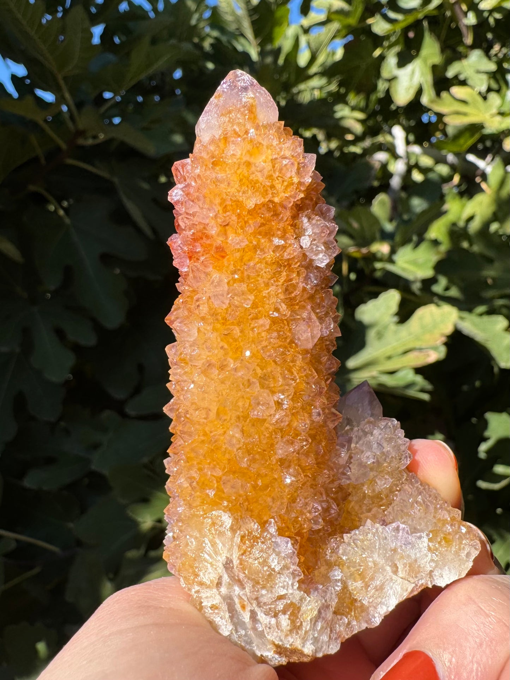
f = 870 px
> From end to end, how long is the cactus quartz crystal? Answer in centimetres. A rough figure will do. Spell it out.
Ten centimetres
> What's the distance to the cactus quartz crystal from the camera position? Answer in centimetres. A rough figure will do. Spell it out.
Fifteen centimetres
